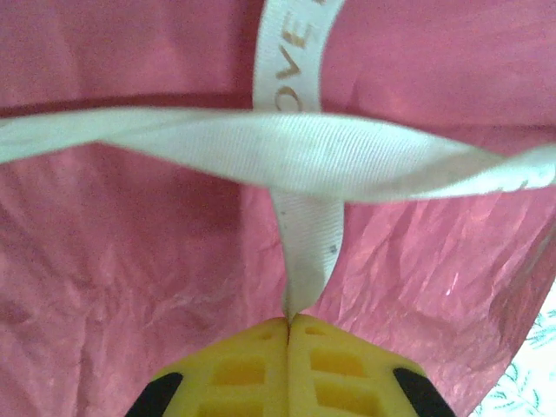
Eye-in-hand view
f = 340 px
**Question:** What's the depth of the paper located at (130, 261) in this frame, in cm? No need to be exact. Leave out the unit.
**Answer:** 12

**Question:** what depth is point (11, 250) at
Report lengths in cm. No need to be exact. Leave out the unit.
**Answer:** 11

**Question:** Estimate how far point (181, 88) lies from the paper located at (130, 261) in the physical scene. Report lengths in cm. No need to be exact. Leave out the unit.
**Answer:** 6

**Question:** the depth at point (94, 373), in cm? No need to be exact. Leave out the unit.
**Answer:** 13

